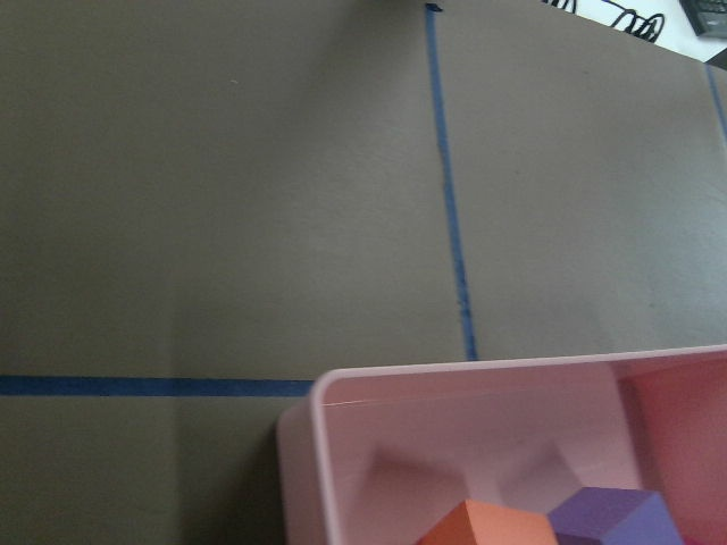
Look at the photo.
Is the spot at (289,337) less than 0.2 m from the camera?
A. No
B. Yes
Answer: A
Is the spot at (528,152) less than 0.8 m from the camera?
A. Yes
B. No
Answer: A
Is the spot at (357,425) less than 0.5 m from the camera?
A. Yes
B. No
Answer: A
Is the spot at (40,332) less than 0.44 m from the camera?
A. No
B. Yes
Answer: B
